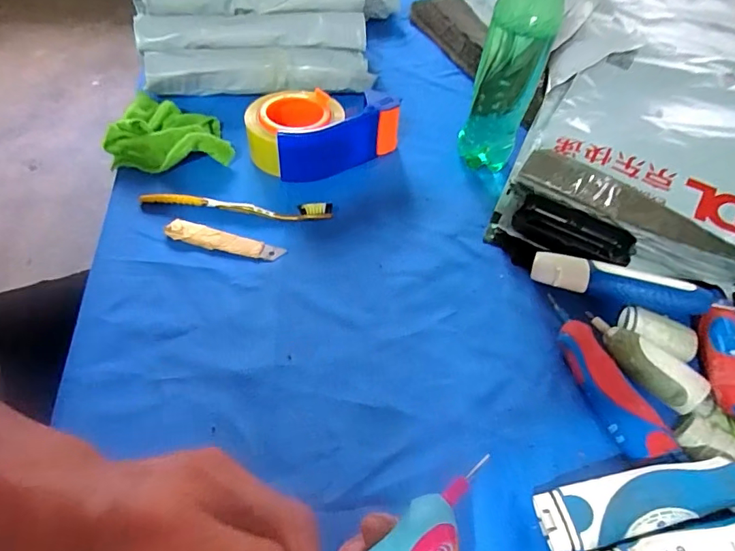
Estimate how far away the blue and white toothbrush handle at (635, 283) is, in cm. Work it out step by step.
Opposite edges: (532, 265), (710, 307)
Physical span: about 16.0 cm
Apparent span = sqrt((710 - 532)^2 + (307 - 265)^2) = 183 px
Focal length: about 470 px
Depth = focal length * physical span / apparent span = 470 * 16.0 / 183 = 41.1 cm
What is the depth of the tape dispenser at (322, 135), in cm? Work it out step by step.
Opposite edges: (247, 140), (398, 126)
Physical span: about 16.6 cm
Apparent span = sqrt((398 - 247)^2 + (140 - 126)^2) = 152 px
Depth = focal length * physical span / apparent span = 470 * 16.6 / 152 = 51.3 cm
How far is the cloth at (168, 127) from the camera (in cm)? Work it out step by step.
Opposite edges: (110, 124), (229, 164)
Physical span: about 14.1 cm
Apparent span = sqrt((229 - 110)^2 + (164 - 124)^2) = 126 px
Depth = focal length * physical span / apparent span = 470 * 14.1 / 126 = 52.6 cm
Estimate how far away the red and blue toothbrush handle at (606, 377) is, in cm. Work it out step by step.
Opposite edges: (549, 294), (676, 458)
Physical span: about 16.2 cm
Apparent span = sqrt((676 - 549)^2 + (458 - 294)^2) = 207 px
Depth = focal length * physical span / apparent span = 470 * 16.2 / 207 = 36.8 cm
